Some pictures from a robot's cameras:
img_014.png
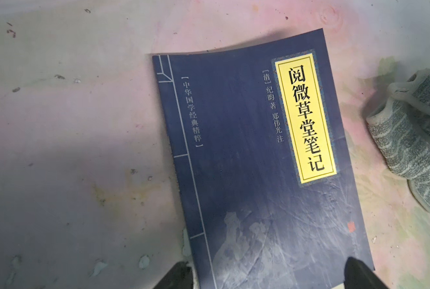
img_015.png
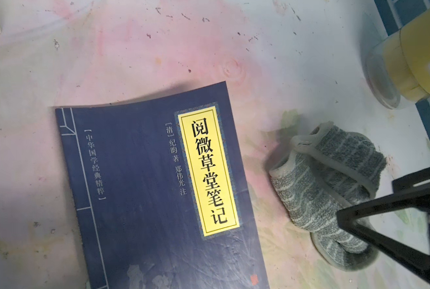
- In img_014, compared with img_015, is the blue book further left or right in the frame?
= right
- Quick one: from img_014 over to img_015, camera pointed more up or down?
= up
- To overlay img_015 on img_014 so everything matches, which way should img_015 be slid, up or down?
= up
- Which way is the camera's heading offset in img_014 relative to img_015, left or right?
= left
